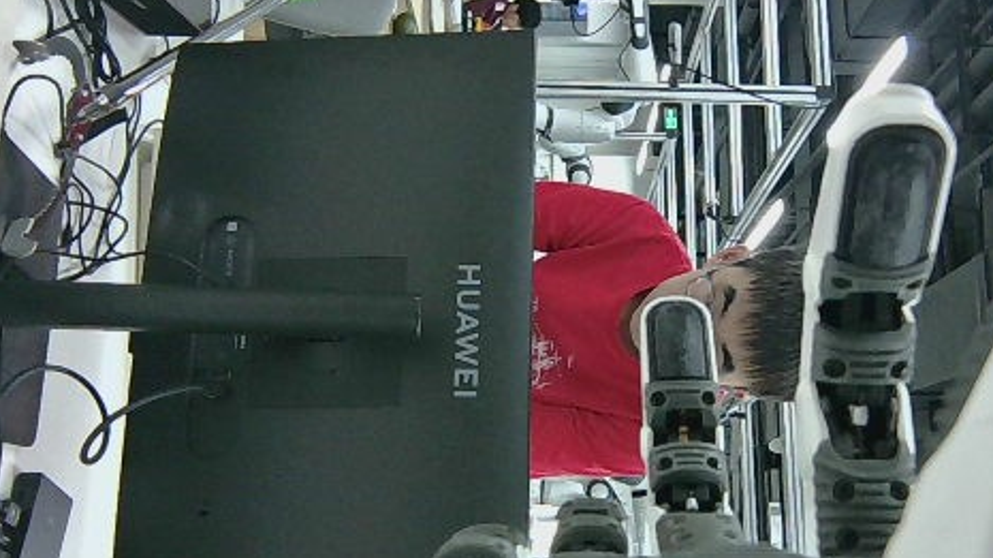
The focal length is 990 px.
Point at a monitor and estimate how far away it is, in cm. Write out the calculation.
Position in the image: (336, 167)
Edges: (132, 359), (527, 367)
Span in pixels = sqrt((527 - 132)**2 + (367 - 359)**2) = 395 px
Real span ~ 32.4 cm
Distance from the camera = focal length * real span / span in pixels = 990 * 32.4 / 395 = 81.2 cm
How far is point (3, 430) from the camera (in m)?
0.77
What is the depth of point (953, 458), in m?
0.10
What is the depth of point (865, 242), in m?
0.17
